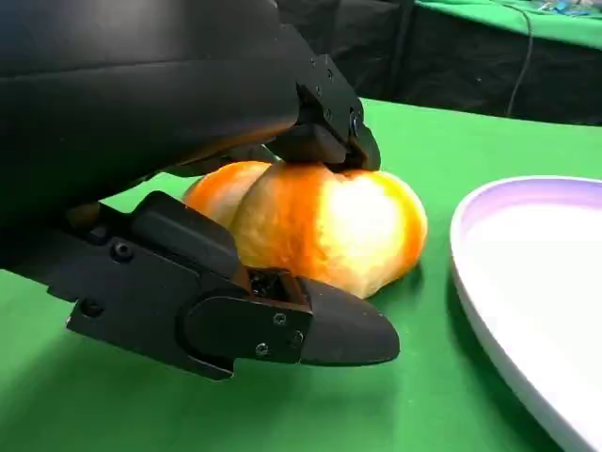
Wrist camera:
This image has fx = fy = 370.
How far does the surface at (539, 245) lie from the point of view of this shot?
19.0 cm.
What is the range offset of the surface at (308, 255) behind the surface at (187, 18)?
5.6 cm.
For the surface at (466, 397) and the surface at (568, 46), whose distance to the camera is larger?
The surface at (568, 46).
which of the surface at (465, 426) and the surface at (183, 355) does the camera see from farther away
The surface at (465, 426).
